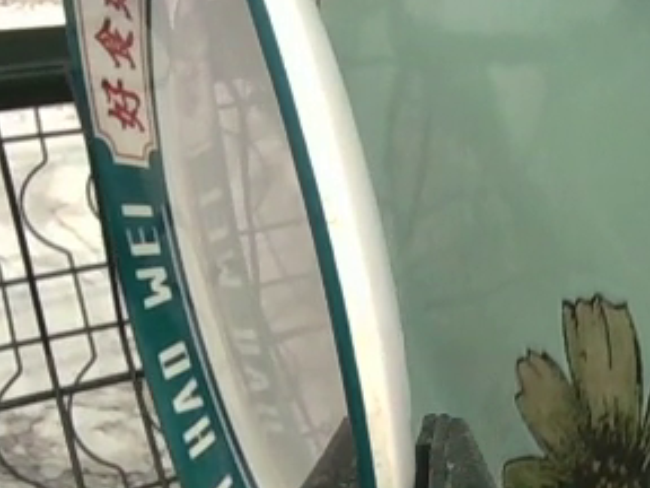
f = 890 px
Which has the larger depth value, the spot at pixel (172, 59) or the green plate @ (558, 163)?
the spot at pixel (172, 59)
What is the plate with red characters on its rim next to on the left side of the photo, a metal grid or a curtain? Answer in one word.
Grid
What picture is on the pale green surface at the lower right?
A flower
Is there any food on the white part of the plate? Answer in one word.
No
